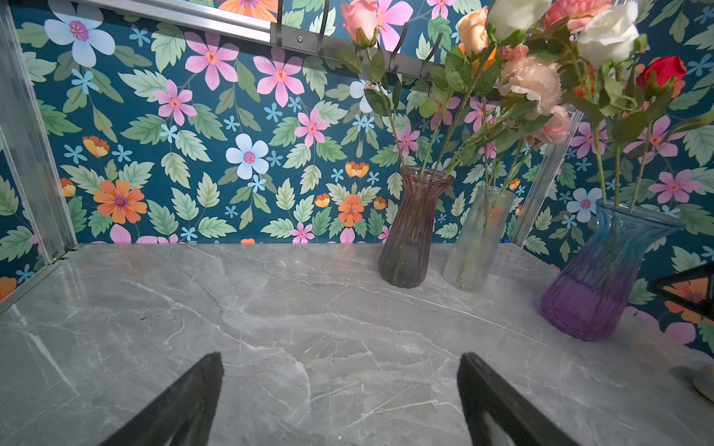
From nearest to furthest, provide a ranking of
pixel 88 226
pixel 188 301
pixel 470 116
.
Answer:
1. pixel 188 301
2. pixel 88 226
3. pixel 470 116

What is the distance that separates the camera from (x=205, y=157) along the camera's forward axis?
1.694 ft

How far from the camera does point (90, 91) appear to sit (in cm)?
42.9

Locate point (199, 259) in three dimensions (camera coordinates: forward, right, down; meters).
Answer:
(0.494, -0.283, 0.063)

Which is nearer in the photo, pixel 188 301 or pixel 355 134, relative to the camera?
pixel 188 301

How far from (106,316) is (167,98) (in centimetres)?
35.8

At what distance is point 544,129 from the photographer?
0.43 m

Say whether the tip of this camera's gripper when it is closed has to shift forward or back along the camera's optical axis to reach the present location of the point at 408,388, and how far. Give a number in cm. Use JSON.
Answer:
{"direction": "forward", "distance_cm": 22.3}

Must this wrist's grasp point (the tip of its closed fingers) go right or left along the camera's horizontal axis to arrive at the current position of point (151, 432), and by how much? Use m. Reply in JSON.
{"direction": "left", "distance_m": 0.043}

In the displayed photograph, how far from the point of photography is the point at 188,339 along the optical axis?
13.15 inches

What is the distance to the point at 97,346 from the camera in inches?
12.12

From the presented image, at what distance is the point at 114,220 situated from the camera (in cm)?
51.3

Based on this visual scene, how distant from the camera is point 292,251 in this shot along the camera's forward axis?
56.9 cm

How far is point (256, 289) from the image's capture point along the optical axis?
0.44 metres

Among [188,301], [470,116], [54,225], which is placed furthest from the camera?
[470,116]

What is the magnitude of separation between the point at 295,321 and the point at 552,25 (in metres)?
0.55

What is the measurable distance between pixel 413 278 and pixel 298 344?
0.849 feet

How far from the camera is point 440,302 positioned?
48.3 centimetres

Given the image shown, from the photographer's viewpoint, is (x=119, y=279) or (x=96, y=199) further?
(x=96, y=199)

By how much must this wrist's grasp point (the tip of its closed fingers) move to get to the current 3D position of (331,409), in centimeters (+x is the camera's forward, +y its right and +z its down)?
(18.9, -1.2, 14.4)

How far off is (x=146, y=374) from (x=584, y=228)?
985mm

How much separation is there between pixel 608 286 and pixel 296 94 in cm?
65.5

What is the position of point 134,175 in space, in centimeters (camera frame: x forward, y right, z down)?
(49.3, -41.1, -9.4)

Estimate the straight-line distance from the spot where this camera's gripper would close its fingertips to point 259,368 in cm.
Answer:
26.9

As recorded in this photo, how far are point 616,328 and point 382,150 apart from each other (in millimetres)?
591

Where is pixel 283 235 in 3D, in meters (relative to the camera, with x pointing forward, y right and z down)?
(0.626, -0.150, 0.022)

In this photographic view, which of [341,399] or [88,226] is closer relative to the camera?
[341,399]
